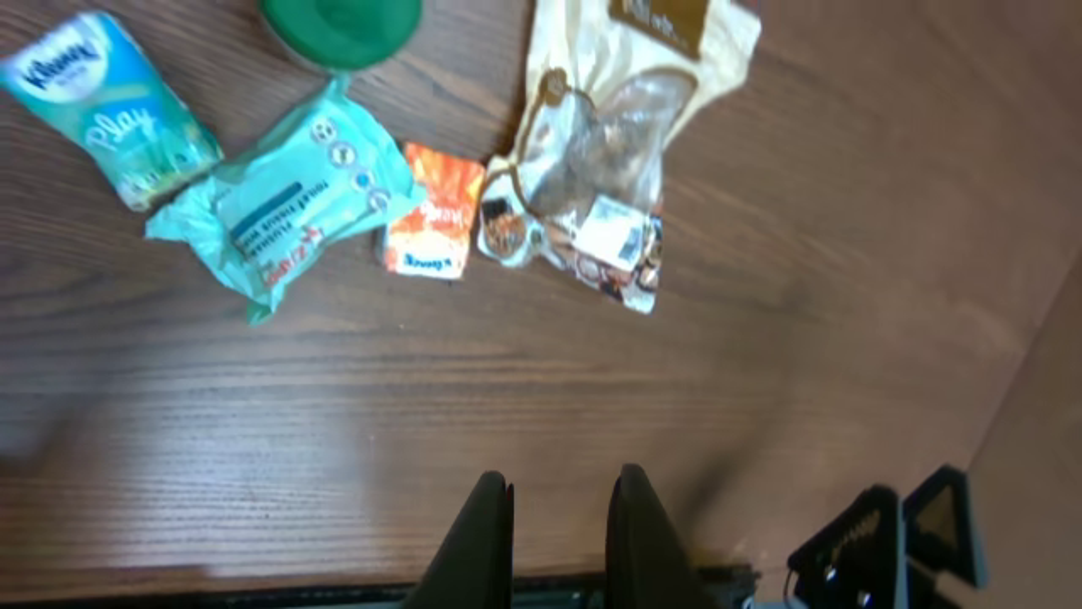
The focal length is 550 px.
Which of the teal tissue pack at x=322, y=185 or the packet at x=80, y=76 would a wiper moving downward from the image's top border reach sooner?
The packet

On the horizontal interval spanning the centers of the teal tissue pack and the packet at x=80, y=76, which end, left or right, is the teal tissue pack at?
Right

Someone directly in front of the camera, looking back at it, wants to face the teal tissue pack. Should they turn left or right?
Right

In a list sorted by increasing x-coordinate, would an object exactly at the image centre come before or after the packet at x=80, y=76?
After

